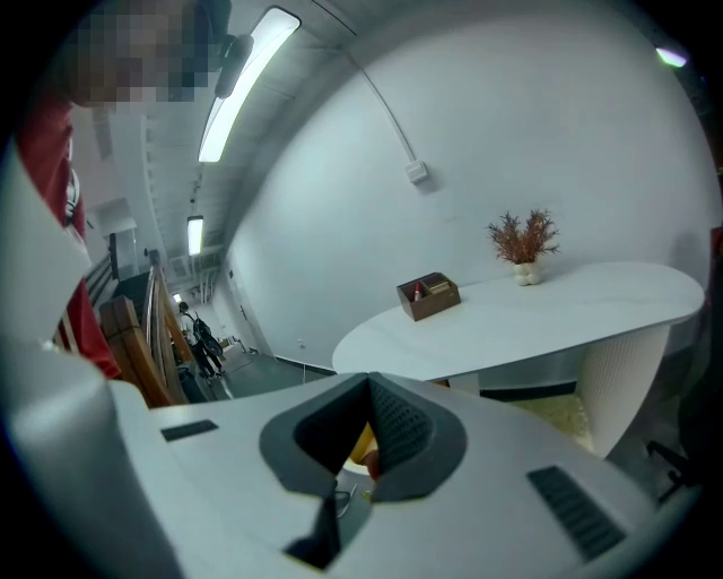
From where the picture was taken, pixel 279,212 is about 138.8 centimetres away.
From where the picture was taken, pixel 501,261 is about 63.1 centimetres away.
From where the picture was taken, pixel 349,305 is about 122.1 centimetres away.
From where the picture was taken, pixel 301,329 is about 175.3 centimetres away.
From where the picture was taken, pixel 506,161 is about 48.2 centimetres away.
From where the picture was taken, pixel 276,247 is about 157.3 centimetres away.
